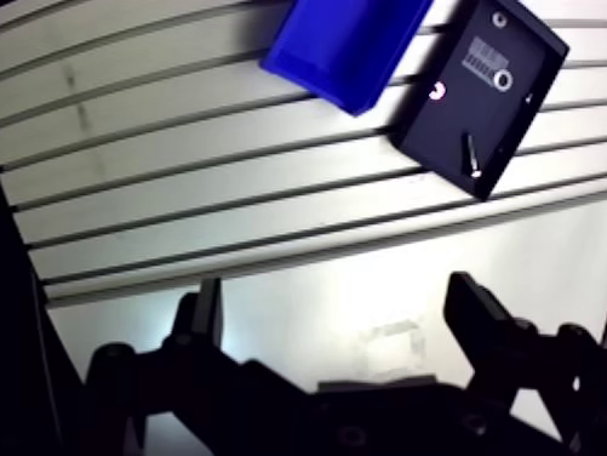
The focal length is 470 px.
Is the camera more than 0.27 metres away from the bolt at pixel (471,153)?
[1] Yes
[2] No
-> 1
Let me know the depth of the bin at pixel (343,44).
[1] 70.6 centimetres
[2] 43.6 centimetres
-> 2
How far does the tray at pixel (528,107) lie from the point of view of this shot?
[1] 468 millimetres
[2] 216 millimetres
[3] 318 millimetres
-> 1
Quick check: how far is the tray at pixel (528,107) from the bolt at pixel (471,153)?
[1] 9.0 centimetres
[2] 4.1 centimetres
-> 1
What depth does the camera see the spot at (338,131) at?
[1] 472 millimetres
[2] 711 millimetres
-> 1
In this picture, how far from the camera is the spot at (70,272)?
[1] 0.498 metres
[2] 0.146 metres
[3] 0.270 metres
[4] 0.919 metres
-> 1
